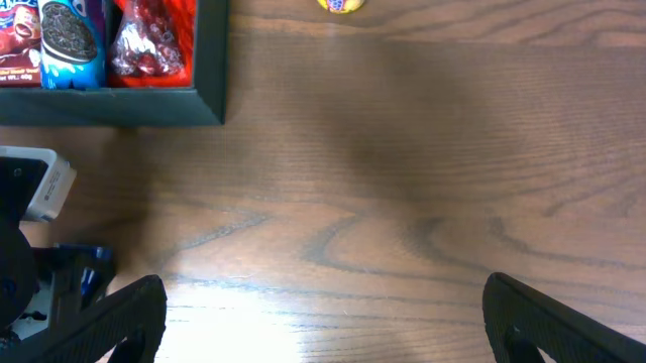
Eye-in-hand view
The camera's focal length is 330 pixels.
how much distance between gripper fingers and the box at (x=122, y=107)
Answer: 24.4 centimetres
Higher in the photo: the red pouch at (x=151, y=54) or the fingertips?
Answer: the red pouch at (x=151, y=54)
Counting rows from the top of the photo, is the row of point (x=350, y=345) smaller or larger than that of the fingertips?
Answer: larger
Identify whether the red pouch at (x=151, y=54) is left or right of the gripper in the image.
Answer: left
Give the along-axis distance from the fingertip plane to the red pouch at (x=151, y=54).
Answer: 22.2 centimetres
